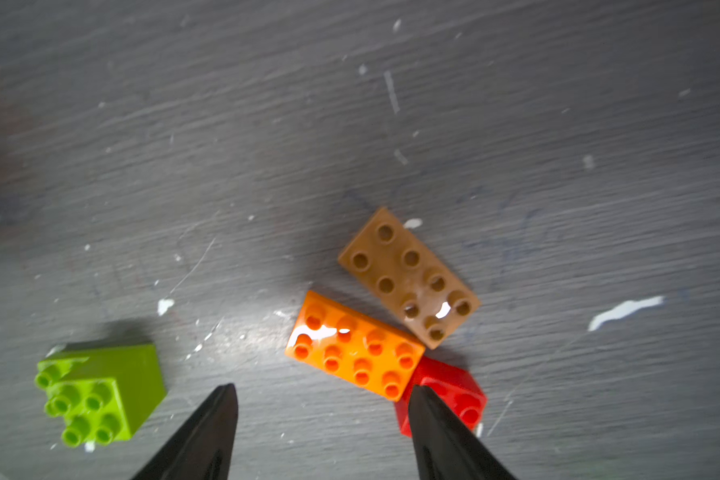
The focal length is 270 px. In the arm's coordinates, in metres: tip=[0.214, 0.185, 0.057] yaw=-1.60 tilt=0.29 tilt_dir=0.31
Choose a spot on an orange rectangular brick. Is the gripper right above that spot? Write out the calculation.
Orange rectangular brick: at (340, 341)
Where the gripper would land: (340, 342)
Error right in the image ≈ 0.000 m
Error up in the image ≈ 0.001 m
Image right, in the arm's axes = (cos(yaw), sin(yaw)) = (cos(-1.60), sin(-1.60)) = (-0.029, -1.000)
Image up, in the arm's axes = (-sin(yaw), cos(yaw)) = (1.000, -0.029)
Move = error right × image right + error up × image up = 0.000 × (-0.029, -1.000) + 0.001 × (1.000, -0.029) = (0.001, 0.000) m
Target = tip + move = (0.214, 0.185) + (0.001, 0.000) = (0.215, 0.185) m
Distance to move = √(0.001² + 0.000²) = 0.001 m
Lined up (within 0.02 m)? 0.001 < 0.02, so yes
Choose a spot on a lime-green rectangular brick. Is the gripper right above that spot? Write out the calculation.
Lime-green rectangular brick: at (104, 388)
Where the gripper would land: (340, 342)
Error right in the image ≈ -0.109 m
Error up in the image ≈ -0.018 m
Image right, in the arm's axes = (cos(yaw), sin(yaw)) = (cos(-1.60), sin(-1.60)) = (-0.029, -1.000)
Image up, in the arm's axes = (-sin(yaw), cos(yaw)) = (1.000, -0.029)
Move = error right × image right + error up × image up = -0.109 × (-0.029, -1.000) + (-0.018) × (1.000, -0.029) = (-0.015, 0.110) m
Target = tip + move = (0.214, 0.185) + (-0.015, 0.110) = (0.199, 0.295) m
Distance to move = √((-0.015)² + 0.110²) = 0.111 m
Lined up (within 0.02 m)? 0.111 ≥ 0.02, so no
